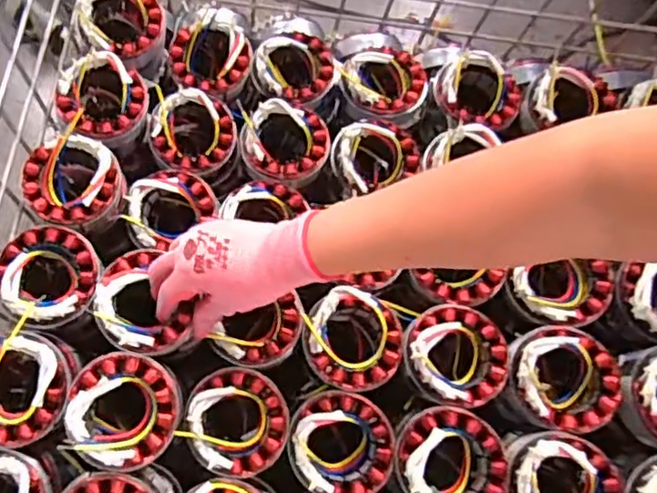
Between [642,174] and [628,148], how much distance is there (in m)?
0.01

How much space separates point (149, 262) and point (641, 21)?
21.55 inches

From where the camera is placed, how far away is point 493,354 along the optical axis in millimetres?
584

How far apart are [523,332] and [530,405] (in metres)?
0.07

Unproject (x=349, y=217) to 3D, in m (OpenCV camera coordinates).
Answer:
(0.011, -0.020, 0.413)

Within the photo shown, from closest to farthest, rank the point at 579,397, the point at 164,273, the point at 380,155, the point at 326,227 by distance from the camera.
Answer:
the point at 326,227
the point at 164,273
the point at 579,397
the point at 380,155

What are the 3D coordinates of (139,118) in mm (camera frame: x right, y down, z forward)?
(-178, -121, 554)

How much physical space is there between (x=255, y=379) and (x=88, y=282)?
0.544 ft

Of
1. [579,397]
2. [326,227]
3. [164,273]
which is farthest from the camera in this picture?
[579,397]

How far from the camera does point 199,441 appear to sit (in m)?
0.51

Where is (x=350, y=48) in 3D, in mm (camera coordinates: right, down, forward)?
(21, -229, 719)

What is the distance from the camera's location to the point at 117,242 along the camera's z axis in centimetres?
60.3

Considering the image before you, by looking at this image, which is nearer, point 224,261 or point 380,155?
point 224,261

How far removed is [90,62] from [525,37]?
0.47 m

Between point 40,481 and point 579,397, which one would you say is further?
point 579,397

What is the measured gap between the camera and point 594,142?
322mm

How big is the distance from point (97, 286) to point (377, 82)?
15.47 inches

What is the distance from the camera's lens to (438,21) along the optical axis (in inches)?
27.19

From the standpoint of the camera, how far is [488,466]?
547 millimetres

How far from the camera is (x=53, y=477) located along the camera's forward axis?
0.48 meters

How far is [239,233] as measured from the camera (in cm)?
47.5

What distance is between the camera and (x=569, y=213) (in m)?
0.33

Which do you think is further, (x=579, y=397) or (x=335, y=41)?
(x=335, y=41)
